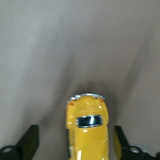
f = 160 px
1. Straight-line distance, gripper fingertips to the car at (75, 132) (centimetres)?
Around 1.8 cm to the car at (75, 132).
